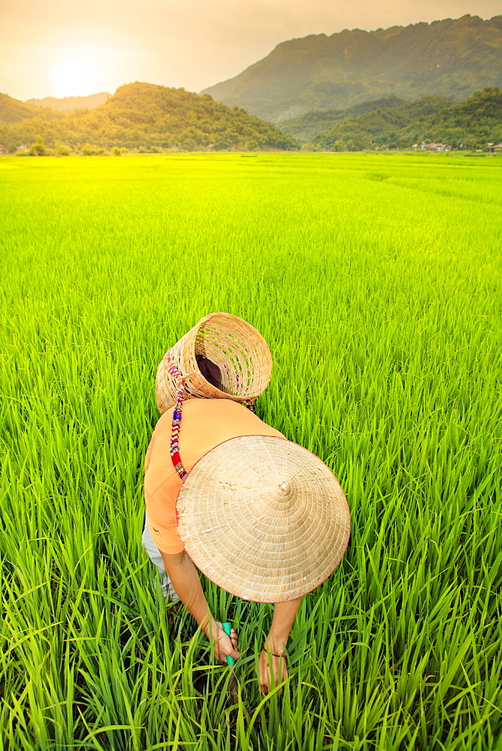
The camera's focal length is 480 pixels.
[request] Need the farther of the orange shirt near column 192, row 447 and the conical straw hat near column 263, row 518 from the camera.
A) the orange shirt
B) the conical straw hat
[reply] A)
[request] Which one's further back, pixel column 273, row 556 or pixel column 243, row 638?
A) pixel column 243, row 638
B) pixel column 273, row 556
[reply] A)
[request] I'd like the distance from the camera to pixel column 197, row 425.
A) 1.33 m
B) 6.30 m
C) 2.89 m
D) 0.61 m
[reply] A)
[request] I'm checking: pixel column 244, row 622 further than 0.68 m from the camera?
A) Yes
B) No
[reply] A)
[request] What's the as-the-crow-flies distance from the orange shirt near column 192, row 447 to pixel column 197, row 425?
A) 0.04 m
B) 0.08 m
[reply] B)
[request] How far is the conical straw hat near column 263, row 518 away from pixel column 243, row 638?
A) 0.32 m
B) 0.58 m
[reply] B)
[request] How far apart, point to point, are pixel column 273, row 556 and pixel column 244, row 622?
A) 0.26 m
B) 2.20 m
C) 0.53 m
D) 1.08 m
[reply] C)
